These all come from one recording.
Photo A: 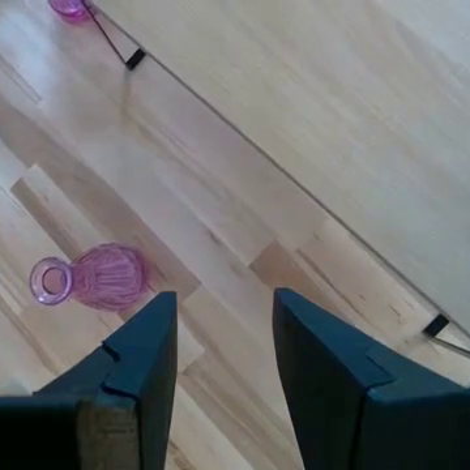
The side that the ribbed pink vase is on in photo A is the left.
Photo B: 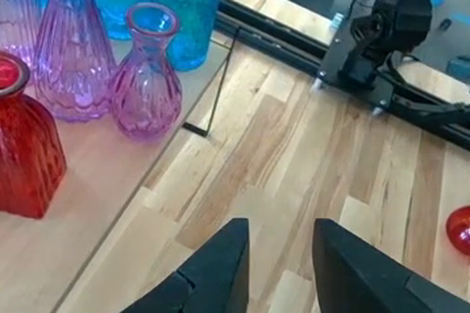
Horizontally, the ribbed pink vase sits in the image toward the left.
